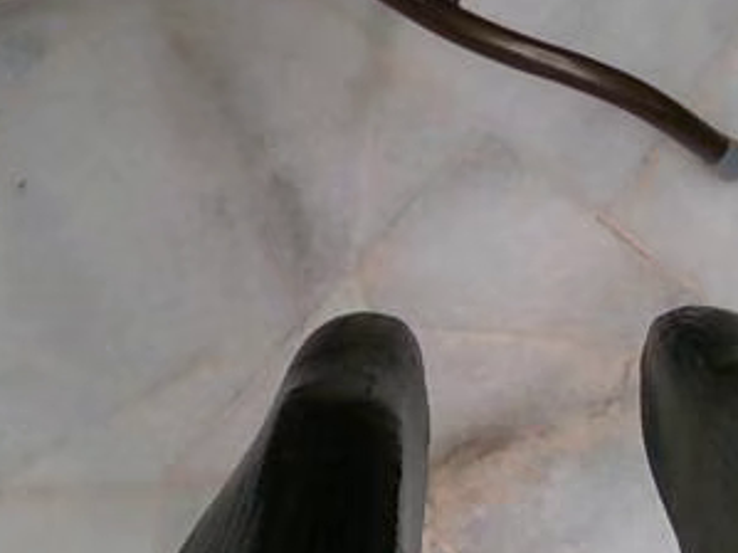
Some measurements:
> Which of the spot at x=90, y=245 and the spot at x=618, y=536 is the camera farther from?
spot at x=90, y=245
> Along the viewing direction, how far away is the spot at x=689, y=196 in centimeters?
69
> Depth to the spot at x=58, y=396, please. In centimeters, please.
72
> Give the 3D distance separating the spot at x=689, y=196 and the spot at x=55, y=465. In centimeters, please.
48
> how far away is the spot at x=196, y=58 from the camera in this shot
In centimeters, please.
77
> The spot at x=618, y=536 to the spot at x=196, y=58, how far in centimeters?
47
